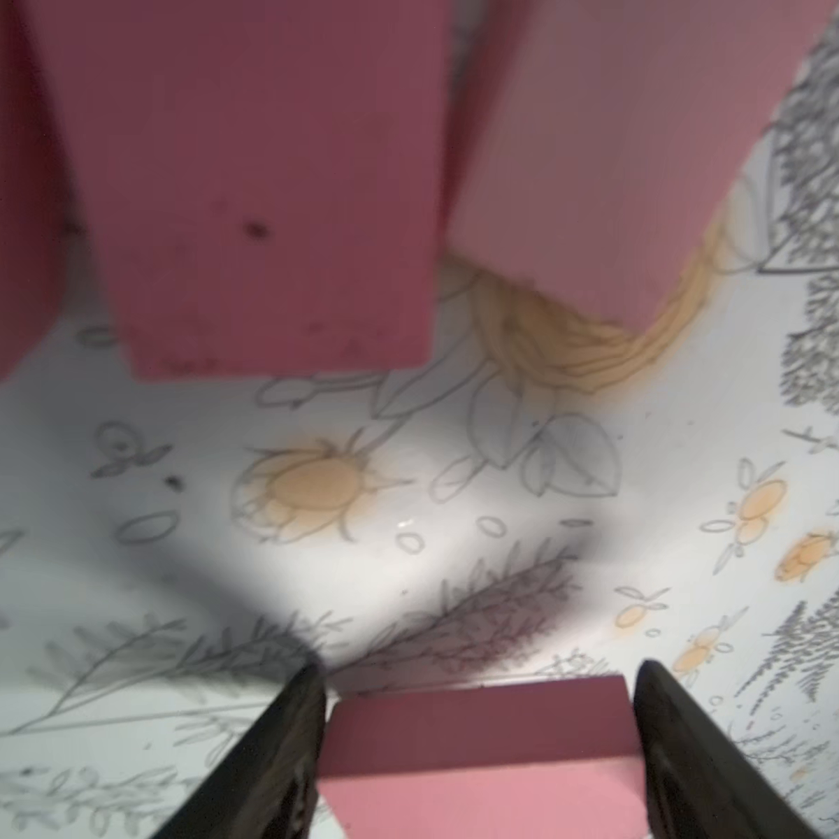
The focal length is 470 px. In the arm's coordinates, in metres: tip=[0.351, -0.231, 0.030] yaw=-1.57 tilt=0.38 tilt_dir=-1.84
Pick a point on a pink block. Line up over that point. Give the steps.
Pink block: at (510, 761)
Going straight down, the gripper lands at: (473, 683)
Offset right in the picture ~ 0.002 m
Offset up in the picture ~ -0.002 m
Picture right, in the arm's axes = (cos(yaw), sin(yaw)) = (cos(-1.57), sin(-1.57)) = (0.001, -1.000)
Picture up, in the arm's axes = (-sin(yaw), cos(yaw)) = (1.000, 0.001)
Move = offset right * picture right + offset up * picture up = 0.002 * (0.001, -1.000) + (-0.002) * (1.000, 0.001) = (-0.002, -0.002) m
New position = tip + move = (0.351, -0.231) + (-0.002, -0.002) = (0.349, -0.233) m
Distance to move = sqrt((-0.002)**2 + (-0.002)**2) = 0.003 m
Lined up before moving (within 0.02 m)? 0.003 < 0.02, so yes
